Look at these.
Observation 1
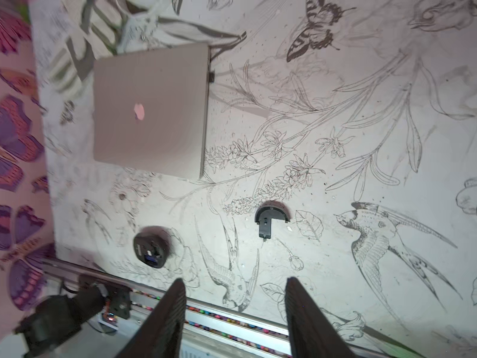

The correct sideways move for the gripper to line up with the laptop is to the left.
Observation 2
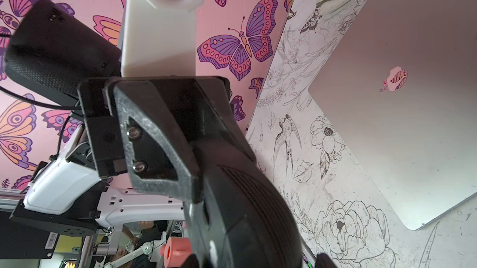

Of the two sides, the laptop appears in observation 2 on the right.
